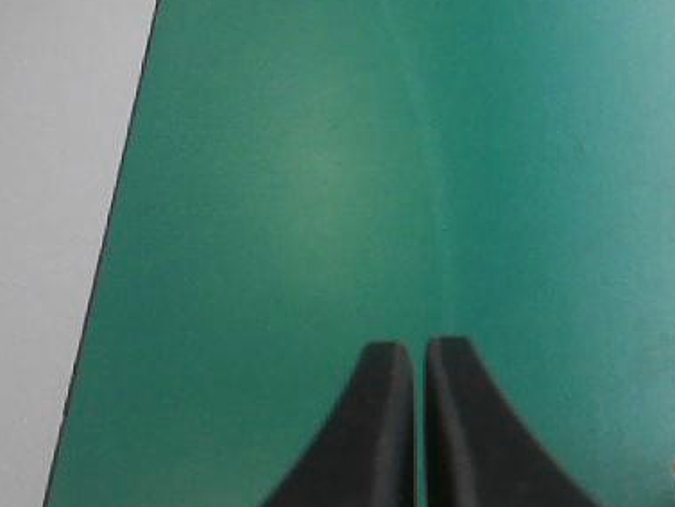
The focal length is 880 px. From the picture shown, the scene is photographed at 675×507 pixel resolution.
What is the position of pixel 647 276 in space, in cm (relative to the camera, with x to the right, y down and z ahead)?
(14.3, 1.1, 40.3)

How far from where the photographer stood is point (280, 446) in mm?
430

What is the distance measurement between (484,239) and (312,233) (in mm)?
91

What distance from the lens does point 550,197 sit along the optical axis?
43.1 cm

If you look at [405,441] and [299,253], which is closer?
[405,441]

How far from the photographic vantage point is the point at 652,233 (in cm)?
40.9

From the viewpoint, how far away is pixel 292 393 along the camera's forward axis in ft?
1.43

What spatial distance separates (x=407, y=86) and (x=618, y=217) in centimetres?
13.7

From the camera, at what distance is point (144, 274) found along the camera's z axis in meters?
0.48

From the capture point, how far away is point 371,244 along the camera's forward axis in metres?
0.45

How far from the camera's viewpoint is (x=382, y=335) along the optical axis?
433 millimetres

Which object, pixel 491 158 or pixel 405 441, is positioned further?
pixel 491 158

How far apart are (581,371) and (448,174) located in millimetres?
120

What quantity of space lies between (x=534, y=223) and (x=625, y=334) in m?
0.07

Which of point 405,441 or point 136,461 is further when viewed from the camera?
point 136,461

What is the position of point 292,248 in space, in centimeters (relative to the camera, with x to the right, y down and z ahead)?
(-2.3, -0.3, 46.5)

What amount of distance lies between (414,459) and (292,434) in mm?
329

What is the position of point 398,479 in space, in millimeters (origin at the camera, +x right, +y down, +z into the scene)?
(6, 23, 92)

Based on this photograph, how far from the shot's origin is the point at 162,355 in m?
0.47

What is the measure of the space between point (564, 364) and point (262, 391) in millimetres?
146

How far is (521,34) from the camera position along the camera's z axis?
469 mm
